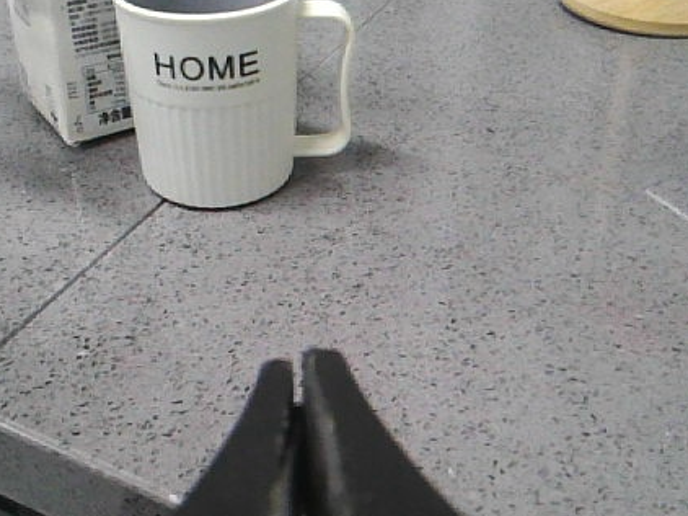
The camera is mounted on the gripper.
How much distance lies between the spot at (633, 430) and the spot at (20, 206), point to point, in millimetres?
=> roughly 277mm
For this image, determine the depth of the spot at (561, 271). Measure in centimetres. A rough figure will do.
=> roughly 35cm
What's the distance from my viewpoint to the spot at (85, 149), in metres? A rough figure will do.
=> roughly 0.42m
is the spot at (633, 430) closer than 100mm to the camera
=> no
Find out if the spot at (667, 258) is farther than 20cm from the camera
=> yes
